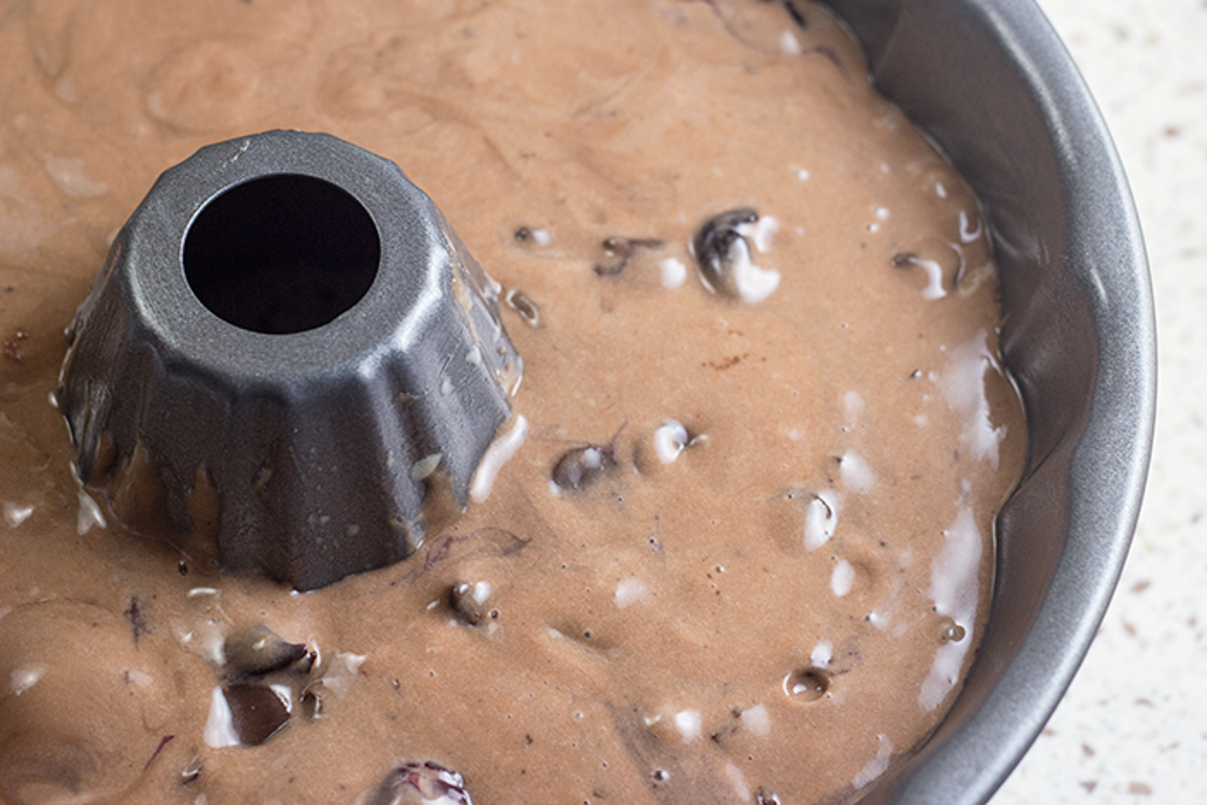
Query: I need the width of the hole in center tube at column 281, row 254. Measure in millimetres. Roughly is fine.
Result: 29 mm.
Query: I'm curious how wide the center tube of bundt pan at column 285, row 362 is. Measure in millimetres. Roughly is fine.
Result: 61 mm.
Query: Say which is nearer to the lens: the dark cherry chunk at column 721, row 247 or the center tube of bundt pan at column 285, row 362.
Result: The center tube of bundt pan.
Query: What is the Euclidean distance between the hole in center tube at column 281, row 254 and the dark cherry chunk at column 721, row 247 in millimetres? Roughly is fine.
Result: 66 mm.
